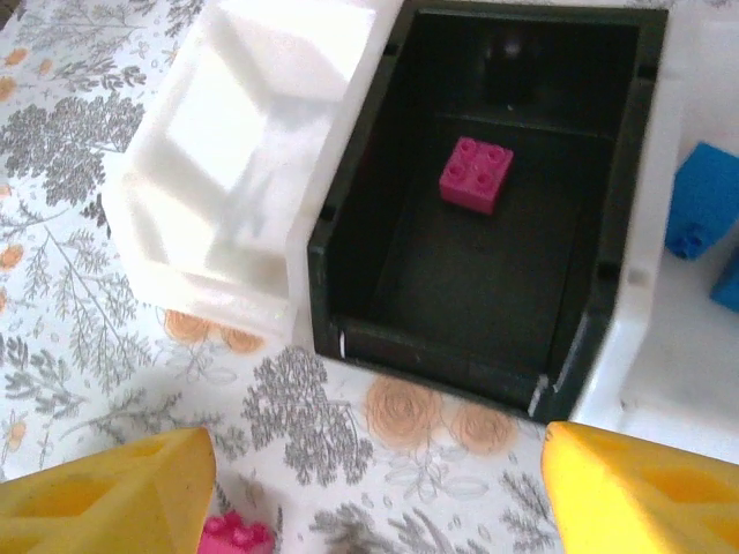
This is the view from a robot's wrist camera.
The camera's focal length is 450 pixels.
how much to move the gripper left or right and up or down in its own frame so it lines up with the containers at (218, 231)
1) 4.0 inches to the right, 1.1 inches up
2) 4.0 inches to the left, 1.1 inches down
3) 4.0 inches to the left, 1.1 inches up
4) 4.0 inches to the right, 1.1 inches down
2
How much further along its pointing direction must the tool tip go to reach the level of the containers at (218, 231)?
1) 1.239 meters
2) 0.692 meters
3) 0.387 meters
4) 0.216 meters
4
